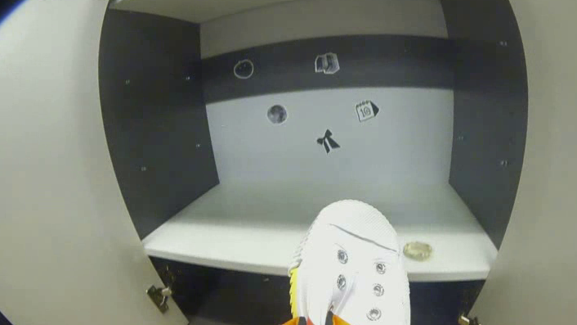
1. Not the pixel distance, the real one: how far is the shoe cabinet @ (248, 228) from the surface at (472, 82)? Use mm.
418
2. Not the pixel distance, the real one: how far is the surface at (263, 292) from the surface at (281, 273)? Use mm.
241
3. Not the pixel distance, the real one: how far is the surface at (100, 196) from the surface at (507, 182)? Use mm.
498
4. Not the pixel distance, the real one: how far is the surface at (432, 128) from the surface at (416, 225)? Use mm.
241
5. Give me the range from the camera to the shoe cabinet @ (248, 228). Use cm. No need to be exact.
36
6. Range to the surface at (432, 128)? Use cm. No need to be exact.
44
